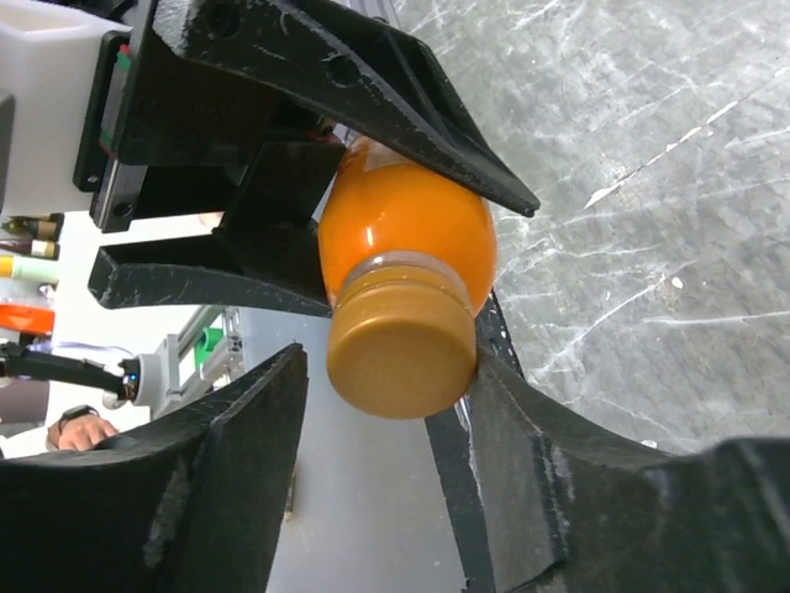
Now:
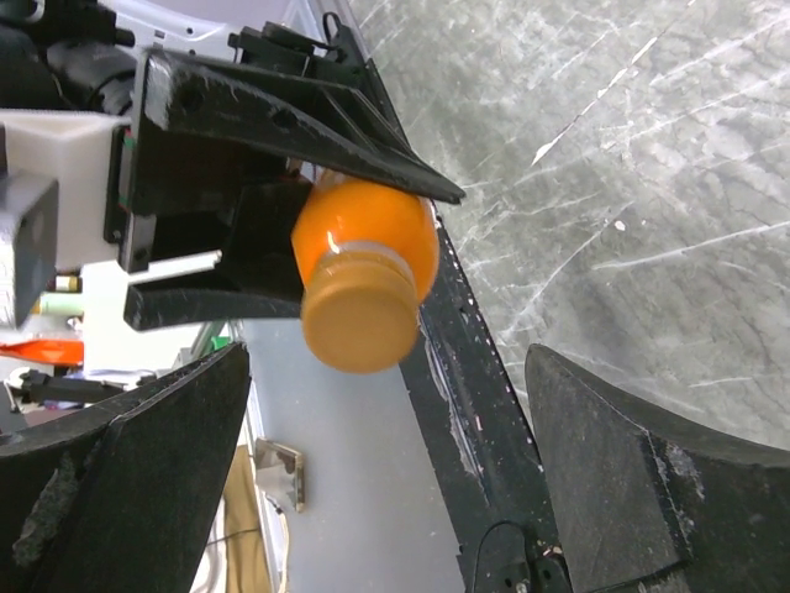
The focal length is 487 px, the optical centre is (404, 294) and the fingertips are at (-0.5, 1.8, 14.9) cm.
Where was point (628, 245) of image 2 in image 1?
[685, 304]
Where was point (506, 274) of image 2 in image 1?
[546, 313]
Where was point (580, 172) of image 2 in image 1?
[639, 222]
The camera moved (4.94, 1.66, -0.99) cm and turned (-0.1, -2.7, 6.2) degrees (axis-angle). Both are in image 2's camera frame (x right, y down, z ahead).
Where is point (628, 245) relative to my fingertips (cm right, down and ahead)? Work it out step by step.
Same point in image 1: (685, 304)
Lens distortion: small
Without the rotation = (685, 304) rotated by (0.1, 2.7, -6.2) degrees = (716, 271)
Shift in x = 716 − 628 = 88 px
Pixels from centre = 716 − 404 = 312 px
Depth = (focal length × move right − pixels from centre × move ahead) ÷ shift = (487 × 4.94 − 312 × (-0.99)) ÷ 88 = (2405.78 − (-308.88)) ÷ 88 = 2714.66 ÷ 88 = 30.8 cm
Right of the camera ≈ 14.4 cm
Down from the camera ≈ -3.1 cm
Offset = (right, down, depth) − fingertips = (14.4, -3.1, 30.8) − (-0.5, 1.8, 14.9) = (14.9, -4.9, 15.9) cm
Would the fingertips close on that exact spot? no
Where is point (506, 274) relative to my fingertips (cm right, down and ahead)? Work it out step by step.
Same point in image 1: (546, 313)
Lens distortion: small
Without the rotation = (546, 313) rotated by (0.1, 2.7, -6.2) degrees = (572, 295)
Shift in x = 572 − 506 = 66 px
Pixels from centre = 572 − 404 = 168 px
Depth = (focal length × move right − pixels from centre × move ahead) ÷ shift = (487 × 4.94 − 168 × (-0.99)) ÷ 66 = (2405.78 − (-166.32)) ÷ 66 = 2572.1 ÷ 66 = 39.0 cm
Right of the camera ≈ 8.3 cm
Down from the camera ≈ -1.5 cm
Offset = (right, down, depth) − fingertips = (8.3, -1.5, 39.0) − (-0.5, 1.8, 14.9) = (8.8, -3.3, 24.1) cm
Would the fingertips close on that exact spot? no
